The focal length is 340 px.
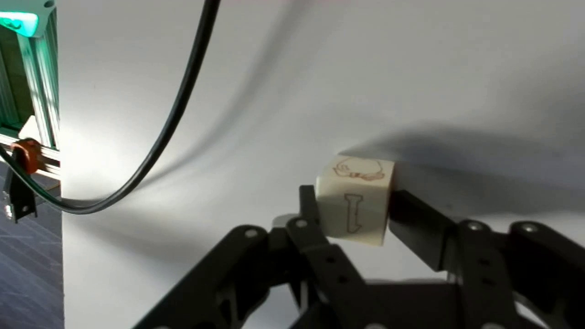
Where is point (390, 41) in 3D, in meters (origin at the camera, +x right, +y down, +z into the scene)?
(0.041, -0.054, 0.145)

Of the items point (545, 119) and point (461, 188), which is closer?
point (545, 119)

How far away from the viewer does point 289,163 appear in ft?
0.605

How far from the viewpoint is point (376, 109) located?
158 mm

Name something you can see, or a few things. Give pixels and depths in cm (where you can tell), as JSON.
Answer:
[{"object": "black cable", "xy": [183, 100]}, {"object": "frontmost cube", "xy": [354, 207], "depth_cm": 14.3}]

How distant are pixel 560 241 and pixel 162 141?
195 millimetres

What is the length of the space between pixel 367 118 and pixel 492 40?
5.8cm

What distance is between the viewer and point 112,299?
0.977 ft

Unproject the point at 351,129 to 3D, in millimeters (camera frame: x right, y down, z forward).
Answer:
(28, -19, 166)

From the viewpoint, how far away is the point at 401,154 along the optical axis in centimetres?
16.2

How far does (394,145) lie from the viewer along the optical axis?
0.530ft

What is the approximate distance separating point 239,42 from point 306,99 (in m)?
0.044

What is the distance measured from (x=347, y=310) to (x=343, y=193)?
7.1cm

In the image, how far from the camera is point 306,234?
119 millimetres

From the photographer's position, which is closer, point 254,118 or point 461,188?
point 461,188

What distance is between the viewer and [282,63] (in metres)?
0.164

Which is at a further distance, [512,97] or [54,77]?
[54,77]

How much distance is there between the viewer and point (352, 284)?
0.283 feet
